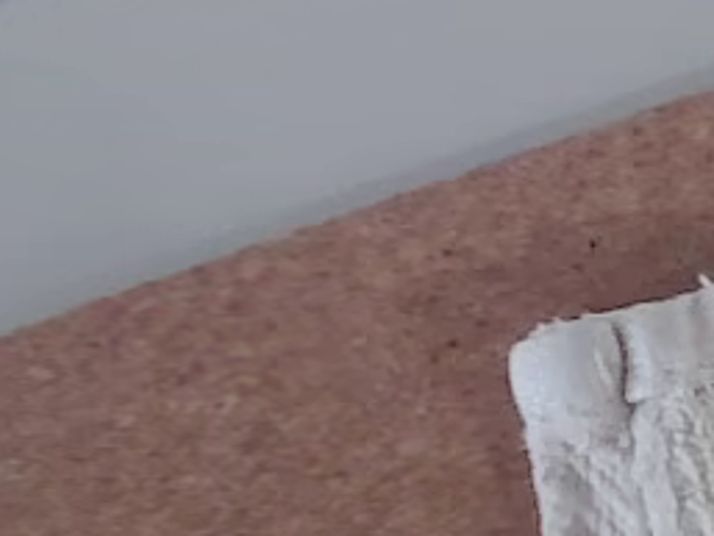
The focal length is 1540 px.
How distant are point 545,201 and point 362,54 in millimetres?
31

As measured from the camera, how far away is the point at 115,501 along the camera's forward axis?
174mm

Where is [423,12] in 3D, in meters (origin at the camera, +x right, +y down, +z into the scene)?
(0.008, -0.032, 0.192)

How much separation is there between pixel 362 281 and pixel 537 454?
29mm

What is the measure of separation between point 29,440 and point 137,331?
0.019 metres

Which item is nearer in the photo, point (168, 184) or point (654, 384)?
point (654, 384)

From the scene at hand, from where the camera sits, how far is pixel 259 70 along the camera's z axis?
0.630 ft

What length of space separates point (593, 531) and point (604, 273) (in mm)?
31

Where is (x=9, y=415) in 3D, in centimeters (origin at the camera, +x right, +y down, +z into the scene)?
(-4.2, 1.8, 17.9)

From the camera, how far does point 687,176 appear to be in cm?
17.9

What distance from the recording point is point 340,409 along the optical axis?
0.572 ft

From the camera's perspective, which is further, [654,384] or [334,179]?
[334,179]

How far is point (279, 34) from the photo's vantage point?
0.194 metres

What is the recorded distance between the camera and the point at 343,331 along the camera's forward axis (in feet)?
0.582

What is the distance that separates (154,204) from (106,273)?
0.010 meters

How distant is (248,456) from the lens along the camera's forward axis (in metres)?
0.174

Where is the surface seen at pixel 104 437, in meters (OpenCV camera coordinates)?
(-0.030, 0.020, 0.177)

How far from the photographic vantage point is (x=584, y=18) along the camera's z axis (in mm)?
189

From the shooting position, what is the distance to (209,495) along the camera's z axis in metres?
0.173
